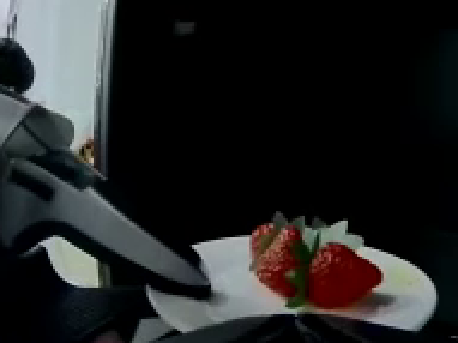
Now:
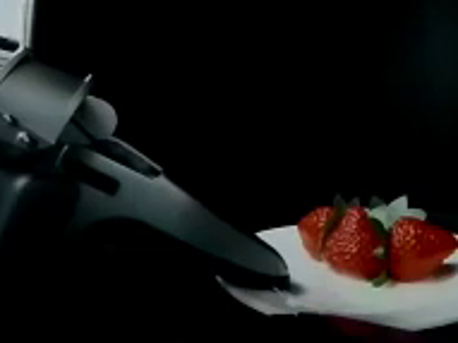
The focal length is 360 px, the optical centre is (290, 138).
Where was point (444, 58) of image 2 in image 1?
[457, 93]
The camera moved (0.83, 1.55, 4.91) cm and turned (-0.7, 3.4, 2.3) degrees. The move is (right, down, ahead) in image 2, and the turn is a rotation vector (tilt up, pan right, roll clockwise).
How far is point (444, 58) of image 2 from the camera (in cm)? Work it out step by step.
Same point in image 1: (457, 93)
Lens distortion: too large to triangulate
Estimated depth ≈ 31.2 cm
